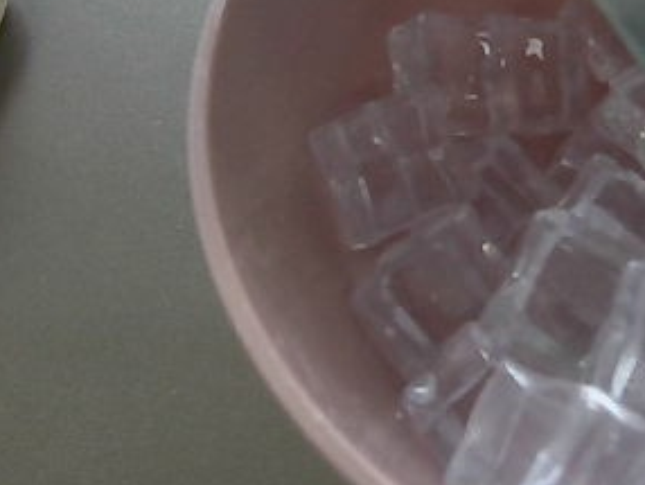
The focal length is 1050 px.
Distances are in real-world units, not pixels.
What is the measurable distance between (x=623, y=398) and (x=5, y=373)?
166 millimetres

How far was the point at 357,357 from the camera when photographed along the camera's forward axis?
17.1cm

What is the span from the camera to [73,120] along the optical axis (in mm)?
319

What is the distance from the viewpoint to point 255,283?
14.7cm

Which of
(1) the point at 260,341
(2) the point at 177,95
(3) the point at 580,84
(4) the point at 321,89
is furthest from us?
(2) the point at 177,95

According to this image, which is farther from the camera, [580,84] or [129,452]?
[129,452]

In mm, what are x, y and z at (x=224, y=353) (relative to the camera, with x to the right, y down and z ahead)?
(-23, 27, 257)

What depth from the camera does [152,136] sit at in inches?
12.01

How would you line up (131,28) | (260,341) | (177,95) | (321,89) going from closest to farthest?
(260,341) < (321,89) < (177,95) < (131,28)

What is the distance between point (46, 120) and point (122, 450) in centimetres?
11.6

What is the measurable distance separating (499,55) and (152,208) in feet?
0.379

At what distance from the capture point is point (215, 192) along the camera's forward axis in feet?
0.513

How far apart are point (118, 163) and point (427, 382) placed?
0.503 ft

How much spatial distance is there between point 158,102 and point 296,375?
19.6cm

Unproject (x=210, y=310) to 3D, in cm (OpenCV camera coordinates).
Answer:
(-2.8, 1.7, 26.5)

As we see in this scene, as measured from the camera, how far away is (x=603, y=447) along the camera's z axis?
0.504 ft

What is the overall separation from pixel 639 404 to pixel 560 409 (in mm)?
20

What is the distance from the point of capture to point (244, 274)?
0.146m

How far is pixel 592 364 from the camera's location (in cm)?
17.6

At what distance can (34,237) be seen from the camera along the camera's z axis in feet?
0.976

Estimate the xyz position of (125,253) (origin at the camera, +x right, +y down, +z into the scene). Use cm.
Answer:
(-5.2, 0.3, 28.4)

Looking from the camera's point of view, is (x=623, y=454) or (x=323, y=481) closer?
(x=623, y=454)
